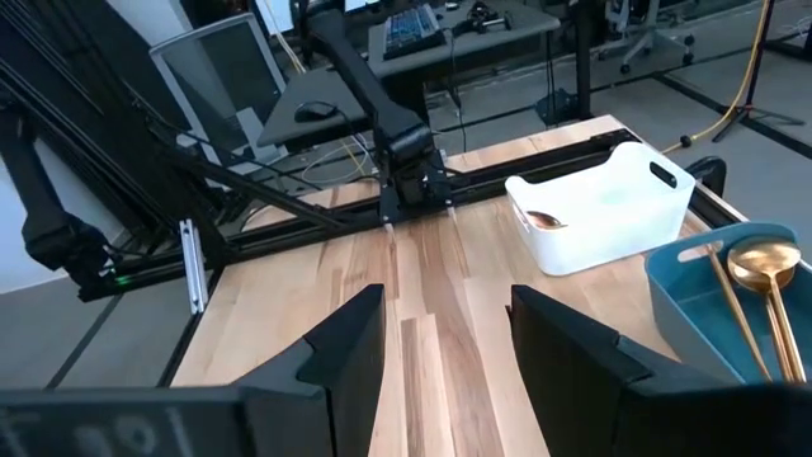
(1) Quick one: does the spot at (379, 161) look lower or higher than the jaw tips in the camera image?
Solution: higher
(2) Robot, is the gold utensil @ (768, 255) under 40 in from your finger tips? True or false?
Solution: true
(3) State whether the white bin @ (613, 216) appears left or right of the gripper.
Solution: right
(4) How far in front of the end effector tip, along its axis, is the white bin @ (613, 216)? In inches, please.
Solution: ~13.6 in
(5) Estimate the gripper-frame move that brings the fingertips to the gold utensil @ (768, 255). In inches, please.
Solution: 12.5 in to the right; 4.0 in down; 9.8 in forward
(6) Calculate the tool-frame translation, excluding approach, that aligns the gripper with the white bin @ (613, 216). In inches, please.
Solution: 8.5 in to the right; 3.8 in down
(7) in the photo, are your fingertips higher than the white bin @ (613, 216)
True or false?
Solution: false
